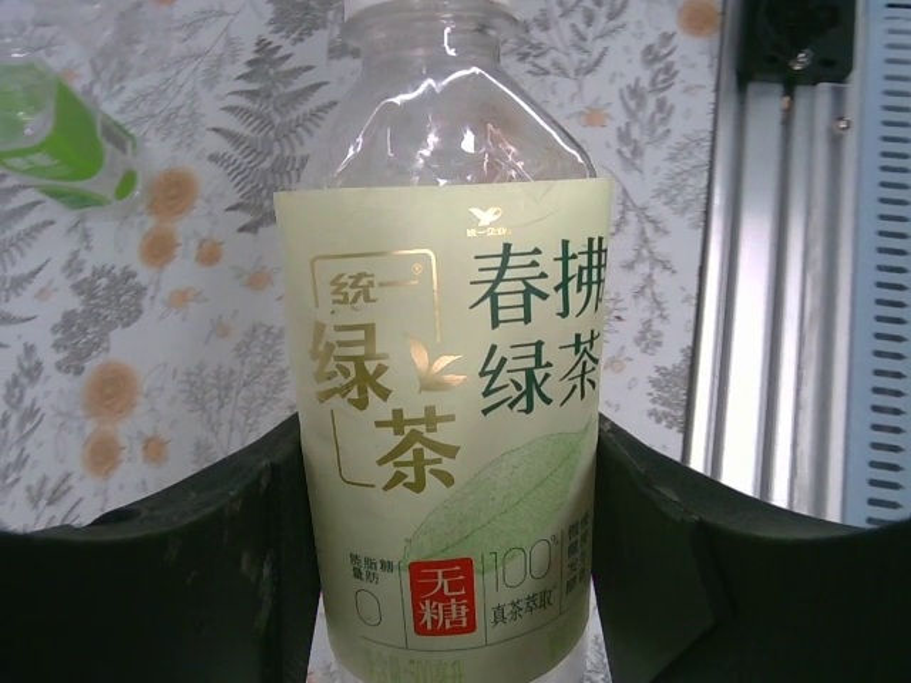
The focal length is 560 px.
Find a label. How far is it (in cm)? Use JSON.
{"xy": [444, 305], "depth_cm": 8.6}
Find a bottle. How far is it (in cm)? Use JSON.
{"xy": [64, 148], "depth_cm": 32.3}
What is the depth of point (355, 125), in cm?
9.6
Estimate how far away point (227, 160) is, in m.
0.403
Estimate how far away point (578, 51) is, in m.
0.391
